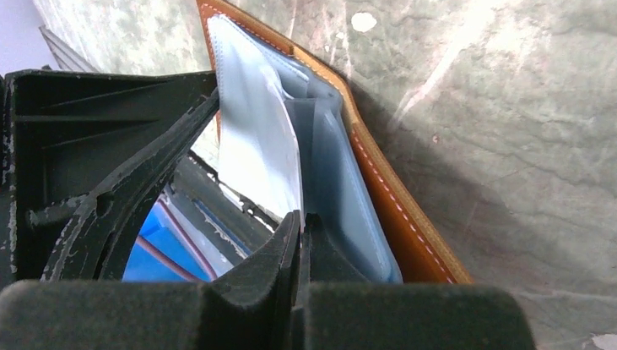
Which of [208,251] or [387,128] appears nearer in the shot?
[387,128]

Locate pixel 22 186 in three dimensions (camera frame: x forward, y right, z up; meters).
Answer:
(0.120, -0.092, -0.004)

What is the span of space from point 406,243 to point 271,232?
0.479 ft

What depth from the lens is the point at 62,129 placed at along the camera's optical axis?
0.140 m

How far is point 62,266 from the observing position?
0.107 meters

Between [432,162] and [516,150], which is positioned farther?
[432,162]

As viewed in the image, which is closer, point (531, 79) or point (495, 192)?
point (531, 79)

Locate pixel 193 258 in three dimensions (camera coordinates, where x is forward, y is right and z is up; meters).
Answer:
(0.509, -0.158, -0.114)

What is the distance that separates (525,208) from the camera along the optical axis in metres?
0.090

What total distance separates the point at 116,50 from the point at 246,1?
0.224 m

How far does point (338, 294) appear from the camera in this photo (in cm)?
3.2

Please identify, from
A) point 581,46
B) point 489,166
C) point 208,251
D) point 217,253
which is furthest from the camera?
point 208,251

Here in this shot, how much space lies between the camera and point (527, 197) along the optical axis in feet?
0.289

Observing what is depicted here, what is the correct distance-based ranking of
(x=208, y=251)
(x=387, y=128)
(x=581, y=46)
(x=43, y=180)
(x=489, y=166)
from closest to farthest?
1. (x=581, y=46)
2. (x=489, y=166)
3. (x=387, y=128)
4. (x=43, y=180)
5. (x=208, y=251)

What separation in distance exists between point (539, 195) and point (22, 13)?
0.694 meters

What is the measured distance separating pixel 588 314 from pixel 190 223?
39.0 cm

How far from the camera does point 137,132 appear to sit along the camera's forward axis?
0.493 feet

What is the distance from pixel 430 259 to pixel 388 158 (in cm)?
3.5

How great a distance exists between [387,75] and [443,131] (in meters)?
0.022

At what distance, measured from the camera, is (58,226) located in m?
0.119

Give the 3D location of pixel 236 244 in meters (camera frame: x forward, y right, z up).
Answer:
(0.309, -0.060, -0.058)

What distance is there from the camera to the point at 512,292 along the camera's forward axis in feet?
0.351

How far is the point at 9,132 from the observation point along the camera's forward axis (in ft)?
0.415
